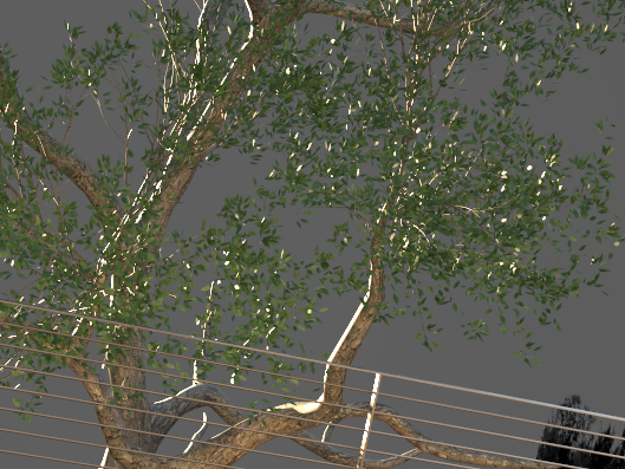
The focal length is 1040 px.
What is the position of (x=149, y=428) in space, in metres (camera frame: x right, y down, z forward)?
(-1.93, 2.29, 12.26)

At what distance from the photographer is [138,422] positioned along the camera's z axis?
12165 millimetres

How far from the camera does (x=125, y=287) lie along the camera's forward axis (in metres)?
7.57

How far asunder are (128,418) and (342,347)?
11.7 ft

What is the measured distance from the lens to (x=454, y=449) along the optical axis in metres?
11.7

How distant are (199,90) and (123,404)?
612cm

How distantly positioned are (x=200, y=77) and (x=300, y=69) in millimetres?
939

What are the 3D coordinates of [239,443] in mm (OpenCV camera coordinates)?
(-778, 2208, 10972)

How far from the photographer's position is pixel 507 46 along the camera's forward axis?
7575mm

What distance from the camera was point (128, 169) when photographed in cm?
835

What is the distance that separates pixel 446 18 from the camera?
7508 mm

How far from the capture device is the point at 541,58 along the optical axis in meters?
8.16

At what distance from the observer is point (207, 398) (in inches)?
528

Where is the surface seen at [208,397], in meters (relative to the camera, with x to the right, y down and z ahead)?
(-1.35, 2.11, 13.44)

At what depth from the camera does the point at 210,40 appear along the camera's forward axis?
1382cm
